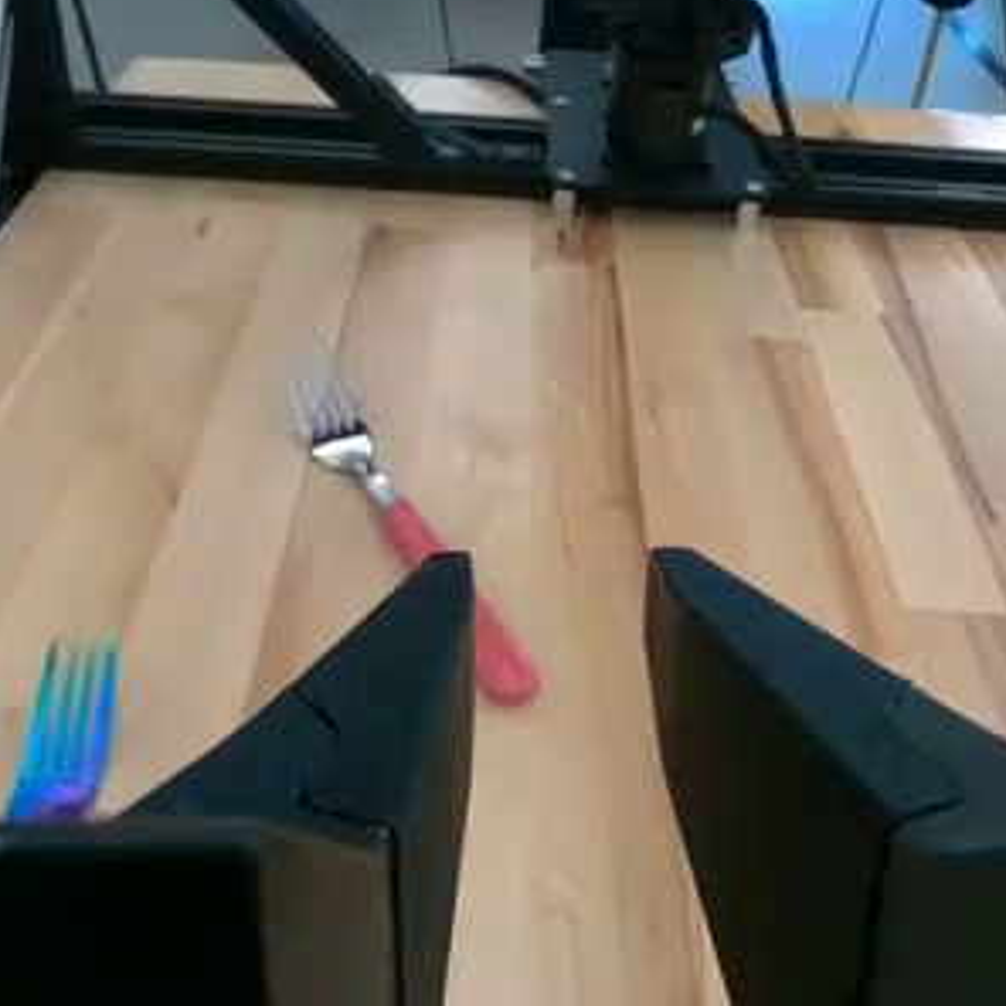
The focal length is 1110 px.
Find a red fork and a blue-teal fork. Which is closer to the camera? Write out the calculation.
Red fork: pixel (402, 518), depth ≈ 42.3 cm
Blue-teal fork: pixel (69, 718), depth ≈ 34.6 cm
Comparison: 34.6 < 42.3
Closer to the camera: blue-teal fork
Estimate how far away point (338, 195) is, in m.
0.643
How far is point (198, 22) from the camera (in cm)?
268.2
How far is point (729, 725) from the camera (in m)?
0.083
